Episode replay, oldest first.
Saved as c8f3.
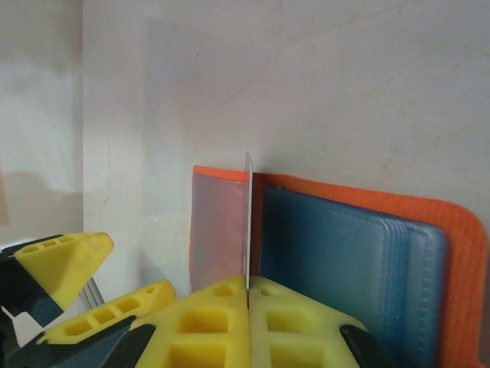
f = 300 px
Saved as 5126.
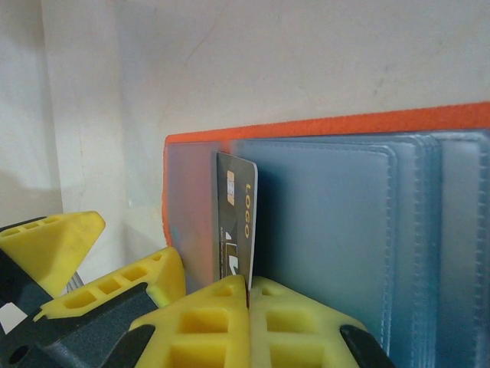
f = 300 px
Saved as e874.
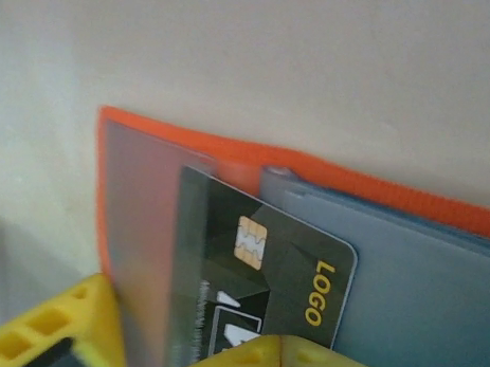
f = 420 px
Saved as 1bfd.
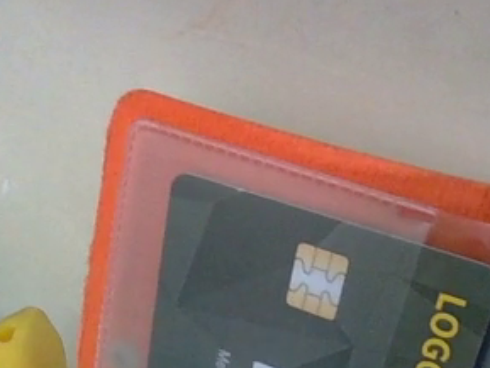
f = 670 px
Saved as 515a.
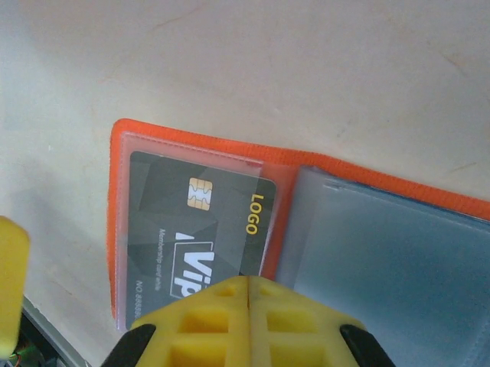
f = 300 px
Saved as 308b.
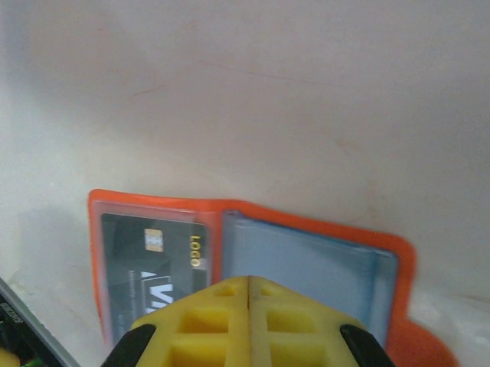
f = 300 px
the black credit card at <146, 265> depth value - 14.5 centimetres.
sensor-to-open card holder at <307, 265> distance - 11.9 centimetres.
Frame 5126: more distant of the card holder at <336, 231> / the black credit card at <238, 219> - The black credit card.
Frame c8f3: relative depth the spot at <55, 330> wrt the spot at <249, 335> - 7.2 centimetres.
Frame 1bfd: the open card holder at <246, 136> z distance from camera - 11.9 centimetres.
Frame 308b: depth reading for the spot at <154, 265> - 14.3 centimetres.
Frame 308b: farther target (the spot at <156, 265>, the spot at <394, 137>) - The spot at <156, 265>.
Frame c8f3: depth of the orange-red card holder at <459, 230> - 7.1 centimetres.
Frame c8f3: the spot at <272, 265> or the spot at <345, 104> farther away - The spot at <272, 265>.
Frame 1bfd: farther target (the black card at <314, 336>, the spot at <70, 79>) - The spot at <70, 79>.
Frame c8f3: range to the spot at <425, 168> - 7.9 centimetres.
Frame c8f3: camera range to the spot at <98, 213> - 43.6 centimetres.
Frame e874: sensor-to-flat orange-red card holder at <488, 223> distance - 7.3 centimetres.
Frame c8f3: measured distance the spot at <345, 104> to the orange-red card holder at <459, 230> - 4.9 centimetres.
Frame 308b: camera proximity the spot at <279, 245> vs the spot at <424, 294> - The spot at <424, 294>.
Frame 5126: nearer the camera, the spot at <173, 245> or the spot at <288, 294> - The spot at <288, 294>.
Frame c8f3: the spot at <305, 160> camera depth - 11.2 centimetres.
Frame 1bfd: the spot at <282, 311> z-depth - 11.0 centimetres.
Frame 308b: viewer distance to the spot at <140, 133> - 16.5 centimetres.
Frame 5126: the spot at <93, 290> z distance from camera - 12.1 centimetres.
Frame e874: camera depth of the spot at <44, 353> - 11.4 centimetres.
